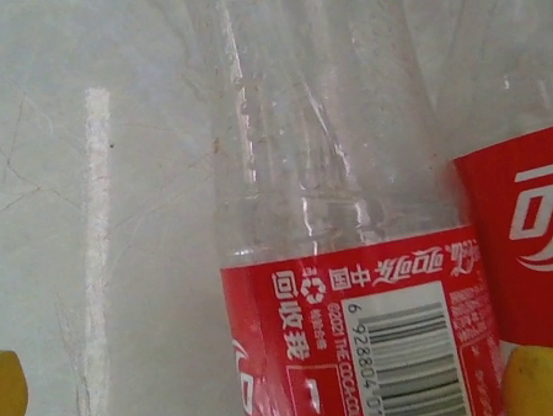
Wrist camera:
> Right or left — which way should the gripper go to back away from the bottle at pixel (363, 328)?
left
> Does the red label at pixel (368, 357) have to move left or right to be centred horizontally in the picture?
left
